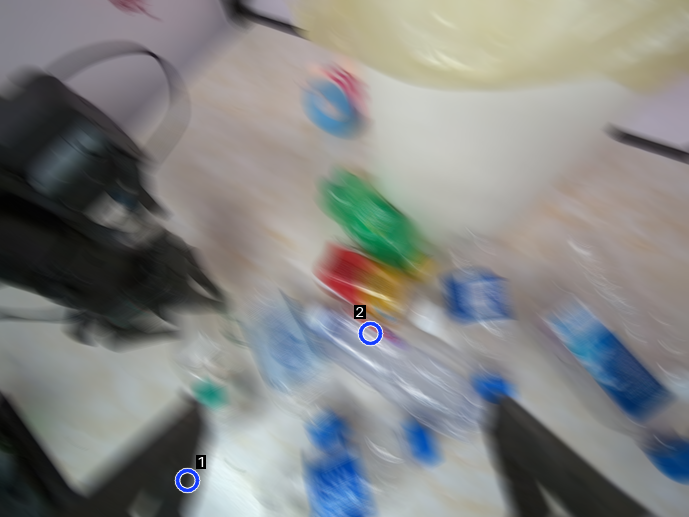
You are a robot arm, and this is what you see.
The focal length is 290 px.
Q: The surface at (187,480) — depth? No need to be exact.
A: 9 cm
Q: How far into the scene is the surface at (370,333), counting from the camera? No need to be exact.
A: 30 cm
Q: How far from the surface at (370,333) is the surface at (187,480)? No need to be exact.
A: 22 cm
